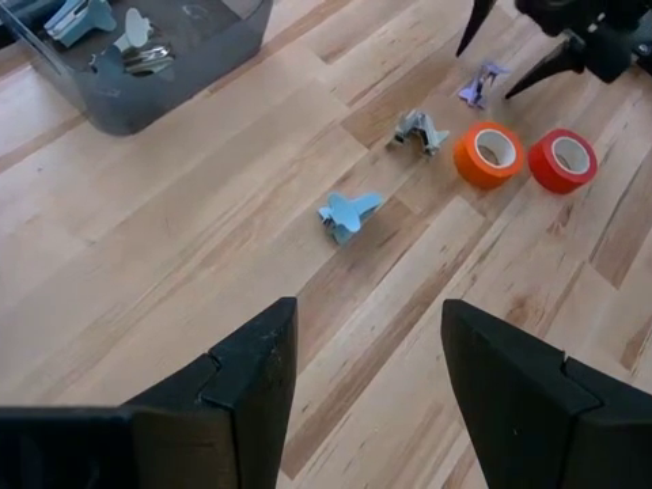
In this picture, how far from the camera is the spot at pixel column 617, row 254? (in cm) 44.0 cm.
Of the blue remover at column 348, row 215 and the spot at pixel column 288, row 317, is the latter farther from the camera? No.
I'm trying to figure out if the spot at pixel column 71, row 155 or the spot at pixel column 382, row 131 is closer to the camera. Which? The spot at pixel column 71, row 155.
depth of the spot at pixel column 247, row 181
(in cm) 37.5 cm.
What depth would a depth sensor at the camera report for the spot at pixel column 265, row 268? (in cm) 35.2 cm.
